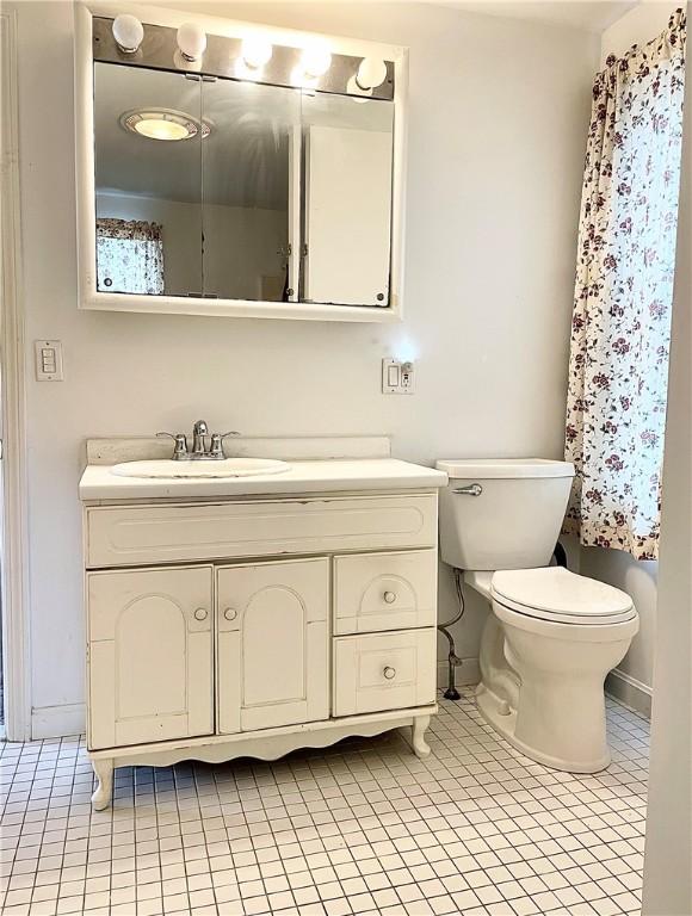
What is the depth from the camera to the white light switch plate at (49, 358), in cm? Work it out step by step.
Opposite edges: (49, 340), (49, 381)
Actual span across the view: about 11.4 cm
Apparent span = 381 - 340 = 41 px
Focal length: about 700 px
Depth = focal length * actual span / apparent span = 700 * 11.4 / 41 = 194.6 cm
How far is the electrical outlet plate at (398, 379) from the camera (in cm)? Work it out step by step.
Opposite edges: (397, 360), (397, 395)
Actual span across the view: about 11.2 cm
Apparent span = 395 - 360 = 35 px
Depth = focal length * actual span / apparent span = 700 * 11.2 / 35 = 224.0 cm
